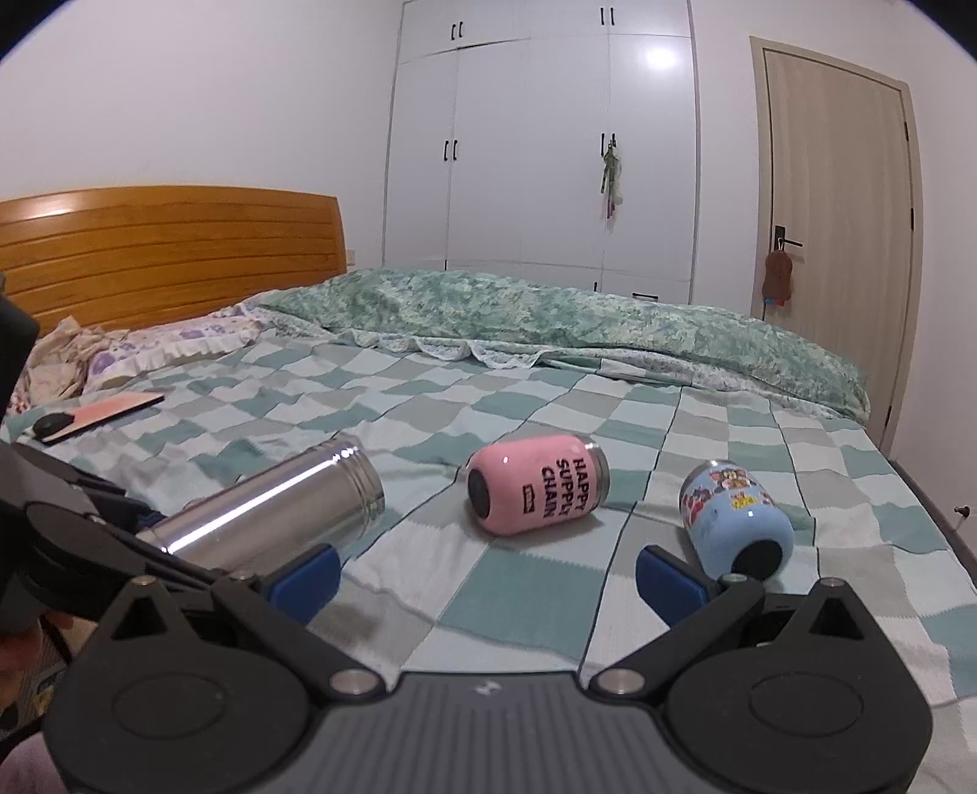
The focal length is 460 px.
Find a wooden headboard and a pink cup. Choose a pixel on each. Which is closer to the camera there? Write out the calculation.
Wooden headboard: at (249, 240), depth: about 151.1 cm
Pink cup: at (527, 484), depth: about 36.4 cm
Compare the depths: 36.4 < 151.1
Closer: pink cup
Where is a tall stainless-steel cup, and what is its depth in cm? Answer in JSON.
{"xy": [323, 495], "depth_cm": 22.0}
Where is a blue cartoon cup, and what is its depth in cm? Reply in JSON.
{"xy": [737, 528], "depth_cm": 29.4}
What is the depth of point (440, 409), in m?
0.68
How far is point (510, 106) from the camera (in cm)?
185.6
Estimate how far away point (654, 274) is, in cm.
188.7
